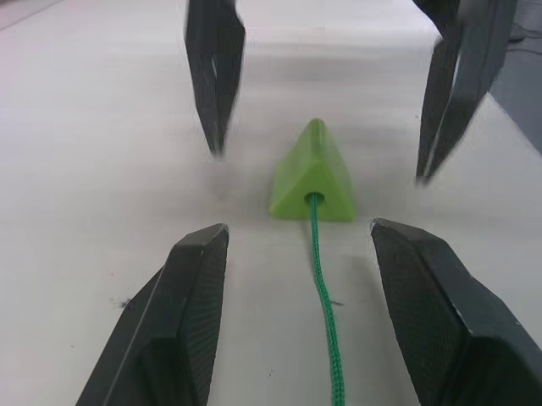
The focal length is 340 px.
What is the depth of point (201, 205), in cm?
13.5
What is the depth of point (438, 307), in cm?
6.0
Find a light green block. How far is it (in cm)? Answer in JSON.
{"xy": [313, 168], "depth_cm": 11.2}
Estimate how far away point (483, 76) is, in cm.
9.2
